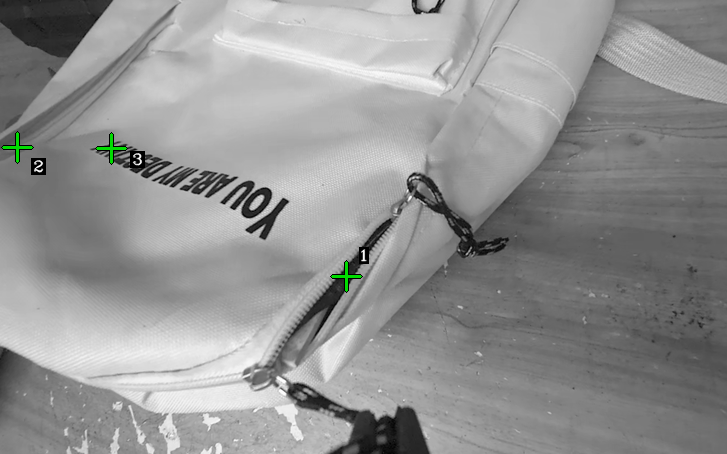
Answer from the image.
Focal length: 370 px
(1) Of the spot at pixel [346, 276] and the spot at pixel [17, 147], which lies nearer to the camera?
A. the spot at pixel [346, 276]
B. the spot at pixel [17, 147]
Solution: A
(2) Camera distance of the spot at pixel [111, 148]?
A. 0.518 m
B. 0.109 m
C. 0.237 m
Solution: C
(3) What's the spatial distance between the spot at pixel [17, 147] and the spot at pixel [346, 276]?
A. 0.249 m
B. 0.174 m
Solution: A
